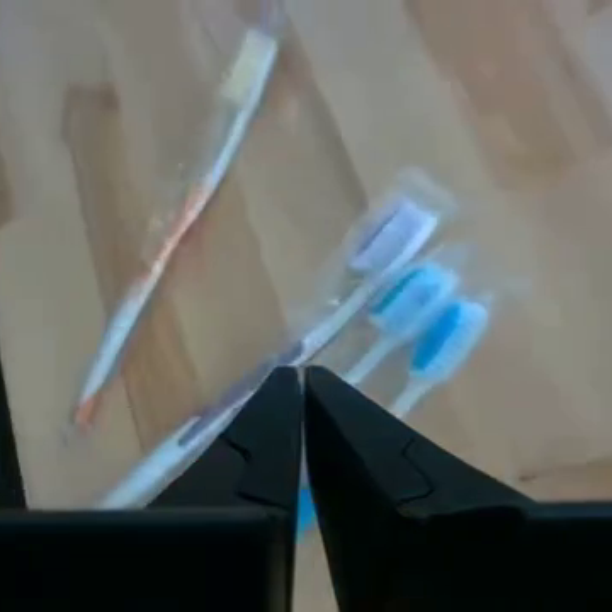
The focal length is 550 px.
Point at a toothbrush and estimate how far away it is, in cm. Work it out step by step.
Location: (417, 298)
Edges: (377, 303), (412, 338)
Span in pixels = sqrt((412 - 377)^2 + (338 - 303)^2) = 49 px
Real span ≈ 1.7 cm
Depth = focal length * real span / span in pixels = 550 * 1.7 / 49 = 19.1 cm
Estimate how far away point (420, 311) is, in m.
0.194
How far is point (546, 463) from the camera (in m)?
0.173
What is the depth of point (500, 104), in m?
0.199
